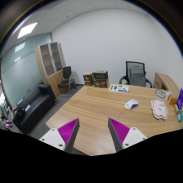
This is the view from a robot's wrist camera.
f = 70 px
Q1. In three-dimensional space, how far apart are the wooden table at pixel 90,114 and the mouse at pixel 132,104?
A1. Approximately 30.4 cm.

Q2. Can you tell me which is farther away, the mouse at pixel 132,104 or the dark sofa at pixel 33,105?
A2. The dark sofa.

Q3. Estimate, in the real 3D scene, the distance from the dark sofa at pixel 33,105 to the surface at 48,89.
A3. Approximately 62.4 cm.

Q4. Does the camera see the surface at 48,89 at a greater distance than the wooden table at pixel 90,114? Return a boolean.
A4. True

